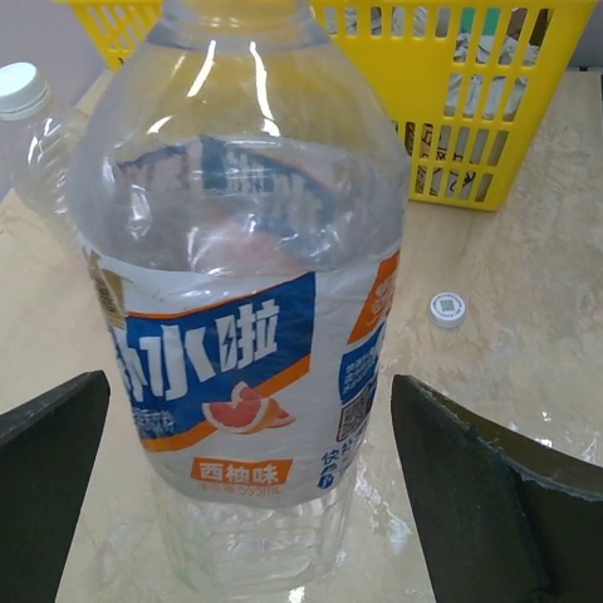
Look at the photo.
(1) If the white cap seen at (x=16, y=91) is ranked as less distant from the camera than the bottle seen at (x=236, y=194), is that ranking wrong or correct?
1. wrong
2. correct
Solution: 1
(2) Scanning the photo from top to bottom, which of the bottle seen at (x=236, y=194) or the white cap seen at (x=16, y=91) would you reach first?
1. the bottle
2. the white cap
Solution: 2
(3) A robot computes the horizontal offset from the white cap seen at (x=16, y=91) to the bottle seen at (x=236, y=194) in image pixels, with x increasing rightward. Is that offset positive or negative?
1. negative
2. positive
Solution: 2
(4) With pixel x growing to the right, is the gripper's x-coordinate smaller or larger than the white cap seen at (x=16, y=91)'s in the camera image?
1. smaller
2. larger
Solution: 2
